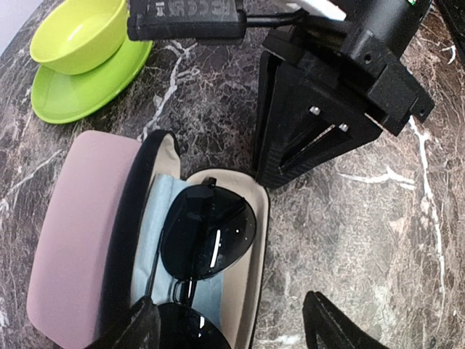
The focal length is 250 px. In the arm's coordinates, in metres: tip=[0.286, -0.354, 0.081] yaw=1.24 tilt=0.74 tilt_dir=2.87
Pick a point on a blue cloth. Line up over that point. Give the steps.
Blue cloth: at (212, 291)
Where the gripper would land: (237, 287)
Error right in the image ≈ -0.015 m
Error up in the image ≈ -0.001 m
Image right, in the arm's axes = (cos(yaw), sin(yaw)) = (cos(1.24), sin(1.24)) = (0.325, 0.946)
Image up, in the arm's axes = (-sin(yaw), cos(yaw)) = (-0.946, 0.325)
Move = error right × image right + error up × image up = -0.015 × (0.325, 0.946) + (-0.001) × (-0.946, 0.325) = (-0.004, -0.015) m
New position = tip + move = (0.286, -0.354) + (-0.004, -0.015) = (0.282, -0.369) m
Distance to move = √((-0.004)² + (-0.015)²) = 0.016 m
Lined up before moving (within 0.02 m)? 0.016 < 0.02, so yes
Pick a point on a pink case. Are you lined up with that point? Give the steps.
Pink case: at (67, 276)
Where the gripper would land: (237, 287)
Error right in the image ≈ -0.113 m
Error up in the image ≈ 0.002 m
Image right, in the arm's axes = (cos(yaw), sin(yaw)) = (cos(1.24), sin(1.24)) = (0.325, 0.946)
Image up, in the arm's axes = (-sin(yaw), cos(yaw)) = (-0.946, 0.325)
Move = error right × image right + error up × image up = -0.113 × (0.325, 0.946) + 0.002 × (-0.946, 0.325) = (-0.039, -0.106) m
New position = tip + move = (0.286, -0.354) + (-0.039, -0.106) = (0.247, -0.460) m
Distance to move = √((-0.039)² + (-0.106)²) = 0.113 m
Lined up (within 0.02 m)? 0.113 ≥ 0.02, so no
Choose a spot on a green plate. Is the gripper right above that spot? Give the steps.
Green plate: at (62, 98)
Where the gripper would land: (237, 287)
Error right in the image ≈ -0.174 m
Error up in the image ≈ 0.165 m
Image right, in the arm's axes = (cos(yaw), sin(yaw)) = (cos(1.24), sin(1.24)) = (0.325, 0.946)
Image up, in the arm's axes = (-sin(yaw), cos(yaw)) = (-0.946, 0.325)
Move = error right × image right + error up × image up = -0.174 × (0.325, 0.946) + 0.165 × (-0.946, 0.325) = (-0.213, -0.111) m
New position = tip + move = (0.286, -0.354) + (-0.213, -0.111) = (0.073, -0.465) m
Distance to move = √((-0.213)² + (-0.111)²) = 0.240 m
Lined up (within 0.02 m)? 0.240 ≥ 0.02, so no
